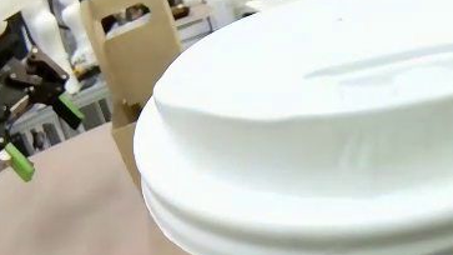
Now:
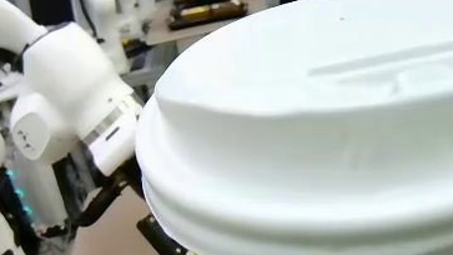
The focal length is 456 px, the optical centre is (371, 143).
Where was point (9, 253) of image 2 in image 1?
out of view
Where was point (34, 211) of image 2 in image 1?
hidden
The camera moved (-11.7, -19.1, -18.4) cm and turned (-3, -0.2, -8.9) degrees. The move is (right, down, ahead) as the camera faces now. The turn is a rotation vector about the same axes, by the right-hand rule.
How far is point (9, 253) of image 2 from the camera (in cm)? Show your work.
Match in image 1: out of view, so can't triangulate
Depth ≈ 60.8 cm
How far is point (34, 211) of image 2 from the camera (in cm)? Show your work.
Match in image 1: hidden, so can't triangulate
Depth ≈ 201.1 cm
